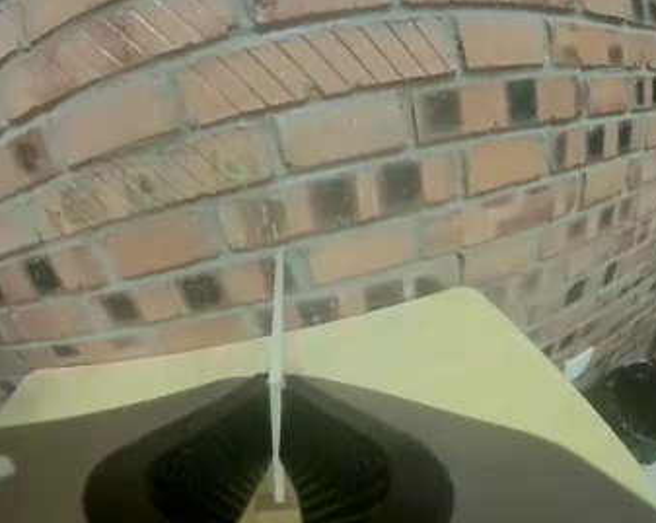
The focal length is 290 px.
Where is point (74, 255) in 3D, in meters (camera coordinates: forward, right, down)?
(0.233, -0.254, 0.000)

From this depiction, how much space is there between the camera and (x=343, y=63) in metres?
0.208

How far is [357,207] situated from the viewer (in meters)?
0.273

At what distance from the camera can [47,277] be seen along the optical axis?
23.6cm

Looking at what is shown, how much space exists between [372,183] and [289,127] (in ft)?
0.300

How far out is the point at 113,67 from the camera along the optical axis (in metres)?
0.166

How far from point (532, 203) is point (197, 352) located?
426mm

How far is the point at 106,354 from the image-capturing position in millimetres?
302

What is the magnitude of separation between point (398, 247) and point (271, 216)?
0.134 metres

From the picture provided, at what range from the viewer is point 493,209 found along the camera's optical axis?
1.011ft

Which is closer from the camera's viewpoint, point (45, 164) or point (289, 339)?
point (45, 164)

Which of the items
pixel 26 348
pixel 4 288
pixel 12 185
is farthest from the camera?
pixel 26 348

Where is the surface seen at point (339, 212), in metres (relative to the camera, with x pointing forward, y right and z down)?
(0.272, 0.011, -0.045)

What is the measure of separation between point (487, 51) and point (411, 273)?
0.768 ft

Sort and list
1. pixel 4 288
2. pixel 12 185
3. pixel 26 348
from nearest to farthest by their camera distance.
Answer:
pixel 12 185 → pixel 4 288 → pixel 26 348

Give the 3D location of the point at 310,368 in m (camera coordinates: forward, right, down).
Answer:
(0.279, -0.015, 0.103)

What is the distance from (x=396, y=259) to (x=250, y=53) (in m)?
0.238

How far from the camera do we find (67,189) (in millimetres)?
202

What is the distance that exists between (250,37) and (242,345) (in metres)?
0.303

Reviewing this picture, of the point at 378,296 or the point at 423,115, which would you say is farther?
the point at 378,296

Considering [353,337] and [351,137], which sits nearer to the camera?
[351,137]

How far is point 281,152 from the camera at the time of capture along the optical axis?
233 millimetres

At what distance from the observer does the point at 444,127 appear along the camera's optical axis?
0.252m
